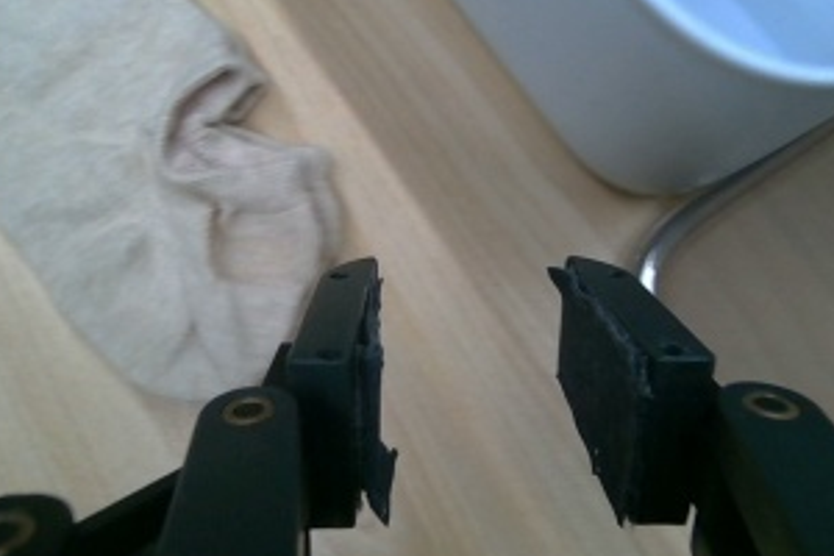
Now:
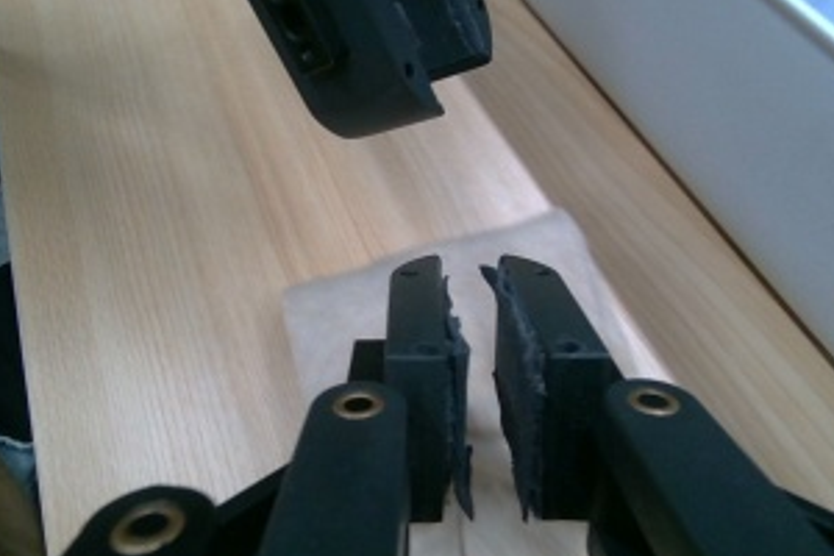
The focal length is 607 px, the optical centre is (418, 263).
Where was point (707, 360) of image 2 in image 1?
[360, 47]
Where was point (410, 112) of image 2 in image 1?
moved
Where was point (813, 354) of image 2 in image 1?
[462, 26]
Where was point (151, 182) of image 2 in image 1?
out of view
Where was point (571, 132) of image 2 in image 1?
out of view
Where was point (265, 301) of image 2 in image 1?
out of view
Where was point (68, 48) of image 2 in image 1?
out of view
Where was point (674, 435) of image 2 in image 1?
on the gripper
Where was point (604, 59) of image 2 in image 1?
out of view
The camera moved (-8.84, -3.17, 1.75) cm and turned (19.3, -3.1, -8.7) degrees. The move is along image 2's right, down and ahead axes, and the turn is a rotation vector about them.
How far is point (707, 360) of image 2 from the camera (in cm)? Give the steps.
Same point in image 1: (360, 47)
Lens distortion: small
With the camera's turn undone = (360, 47) rotated by (-19.3, 3.1, 8.7) degrees = (412, 256)
Disparity in x = 412 - 707 = -295 px
Pixels from centre = 412 - 418 = -6 px
Depth = (focal length · move right - pixels from centre · move ahead) / disparity = (607 · (-8.84) - (-6) · 1.75) / (-295) = (-5365.88 - (-10.5)) / (-295) = -5355.38 / (-295) = 18.2 cm
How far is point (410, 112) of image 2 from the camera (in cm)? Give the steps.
Same point in image 1: it moved, so can't triangulate
Depth by eye ≈ 10.7 cm
